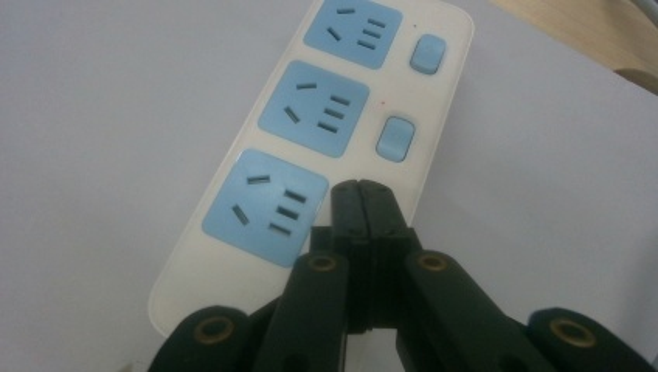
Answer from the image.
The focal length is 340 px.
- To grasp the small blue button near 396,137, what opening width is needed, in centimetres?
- 1.1 centimetres.
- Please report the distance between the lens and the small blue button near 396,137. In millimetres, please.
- 128 millimetres.
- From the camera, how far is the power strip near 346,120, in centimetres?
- 12.9 centimetres.
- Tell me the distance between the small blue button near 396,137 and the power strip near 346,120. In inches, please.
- 0.8 inches.
